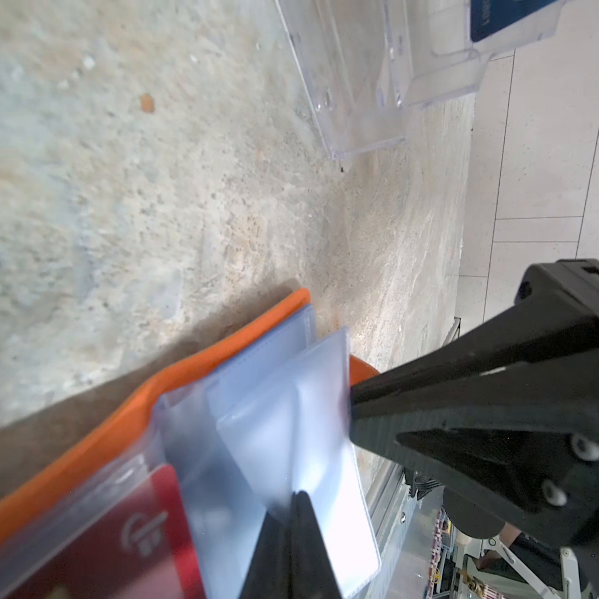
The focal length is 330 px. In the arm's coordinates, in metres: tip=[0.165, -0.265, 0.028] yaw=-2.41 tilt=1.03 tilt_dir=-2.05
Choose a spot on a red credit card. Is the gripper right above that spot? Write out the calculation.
Red credit card: pixel (131, 558)
Going straight down, the gripper lands at: (260, 501)
Offset right in the image ~ -0.040 m
Offset up in the image ~ 0.013 m (as if seen from straight overhead; perspective puts the point's pixel below the landing spot)
Image right, in the arm's axes = (cos(yaw), sin(yaw)) = (cos(-2.41), sin(-2.41)) = (-0.744, -0.668)
Image up, in the arm's axes = (-sin(yaw), cos(yaw)) = (0.668, -0.744)
Move = offset right * image right + offset up * image up = -0.040 * (-0.744, -0.668) + 0.013 * (0.668, -0.744) = (0.038, 0.017) m
Goal = tip + move = (0.165, -0.265) + (0.038, 0.017) = (0.203, -0.248) m
Length of the move = sqrt(0.038**2 + 0.017**2) = 0.042 m
Lined up (within 0.02 m)? 0.042 >= 0.02, so no
